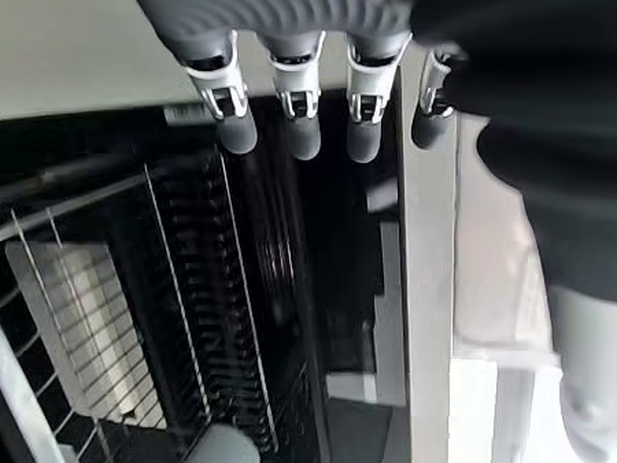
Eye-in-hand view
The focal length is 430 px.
Operator: Report the point-to-point distance between point column 133, row 148 and point column 402, row 7. [cm] Round it. Number only.
Robot: 41
Operator: please estimate depth for point column 532, row 30
[cm] Round it. Number only.
Robot: 5
Operator: What's the depth of point column 396, row 196 in this frame? [cm] Round it. Number only.
Robot: 33
Operator: Estimate depth: point column 602, row 396. [cm] Round it. Number only.
Robot: 7
Operator: Need to know how much deeper point column 133, row 170 is than point column 402, row 7. [cm] Round it. Number only.
Robot: 35
Operator: Point column 133, row 148 or point column 183, row 18, farther from camera?
Robot: point column 133, row 148
Operator: Quick check: how far is point column 602, row 396 from point column 133, row 170? [cm] Round it. Number only.
Robot: 41
